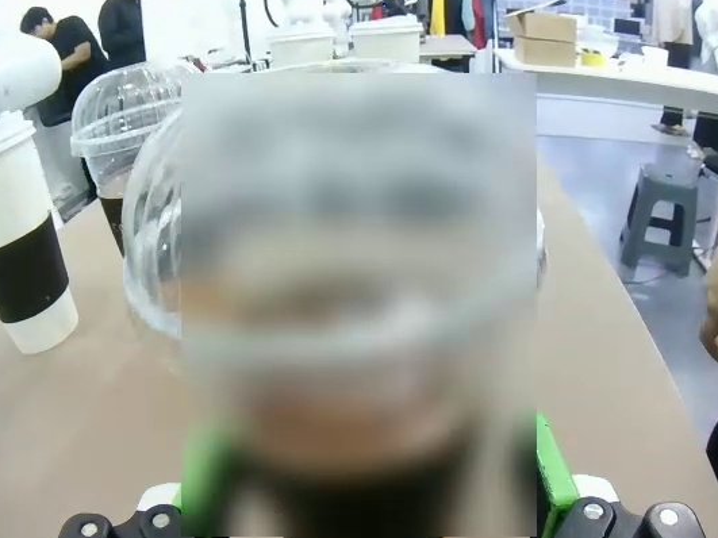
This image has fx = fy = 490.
i need the depth for the surface at column 233, row 294
Options: 5 centimetres | 8 centimetres
Answer:
8 centimetres
Range to the surface at column 383, row 468?
Options: 9 centimetres | 18 centimetres | 37 centimetres | 4 centimetres
Answer:
9 centimetres
Give me the depth of the surface at column 459, row 4.
Options: 352 centimetres | 164 centimetres | 76 centimetres | 755 centimetres
Answer:
352 centimetres
